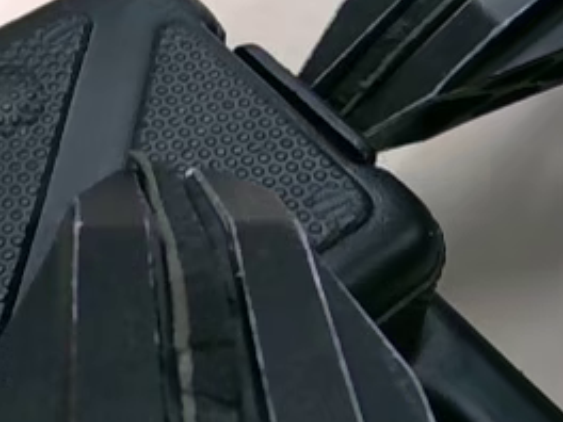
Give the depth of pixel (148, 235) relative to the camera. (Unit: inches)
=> Pixel (148, 235) sits about 2.8 inches away.
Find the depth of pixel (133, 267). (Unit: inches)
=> Maybe 2.6 inches.
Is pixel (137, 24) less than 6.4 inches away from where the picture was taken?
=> Yes
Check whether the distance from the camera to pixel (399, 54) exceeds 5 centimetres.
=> Yes
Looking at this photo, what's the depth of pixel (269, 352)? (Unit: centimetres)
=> It's 6.2 centimetres away.
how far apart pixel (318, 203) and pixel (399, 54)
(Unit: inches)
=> Estimated: 1.1 inches.
